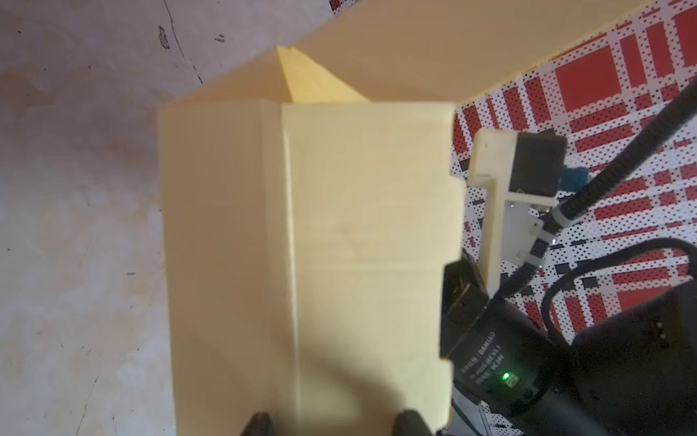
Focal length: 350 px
lens-to-pixel [649, 82] distance (cm):
52.5
lens-to-pixel [689, 190] distance (cm):
53.3
lens-to-box at [343, 275] distance (cm):
8.4
lens-to-pixel [593, 100] distance (cm):
56.1
